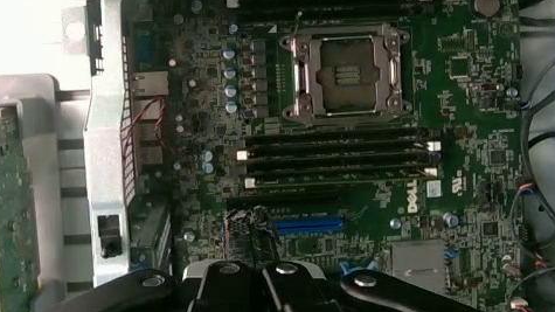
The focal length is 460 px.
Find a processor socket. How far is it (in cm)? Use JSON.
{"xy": [347, 66], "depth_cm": 35.9}
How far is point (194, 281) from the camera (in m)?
0.106
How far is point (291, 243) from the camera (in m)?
0.365
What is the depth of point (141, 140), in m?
0.343
